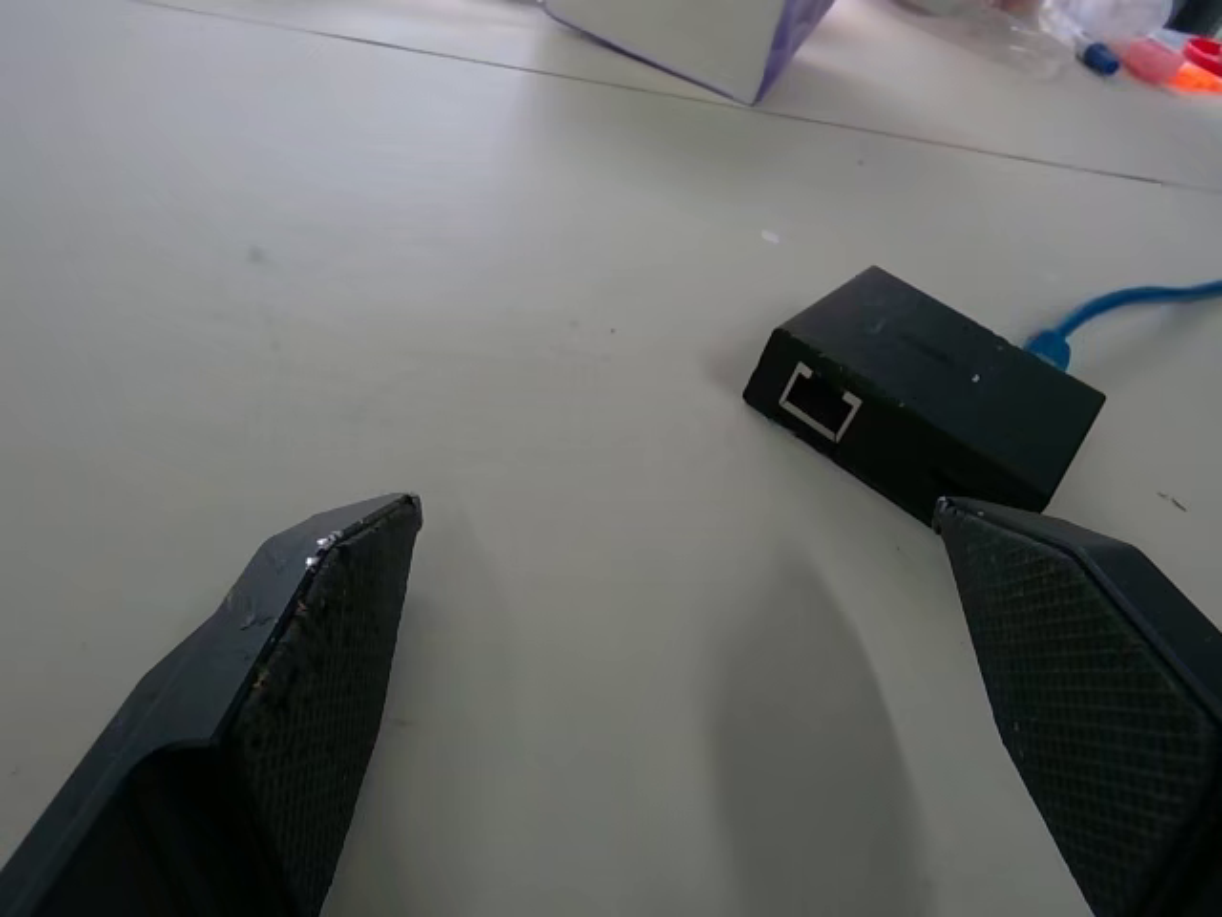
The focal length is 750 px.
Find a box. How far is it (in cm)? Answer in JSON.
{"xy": [923, 396], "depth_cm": 13.6}
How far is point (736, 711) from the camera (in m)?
0.10
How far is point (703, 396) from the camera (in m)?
0.15
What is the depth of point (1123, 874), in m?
0.06
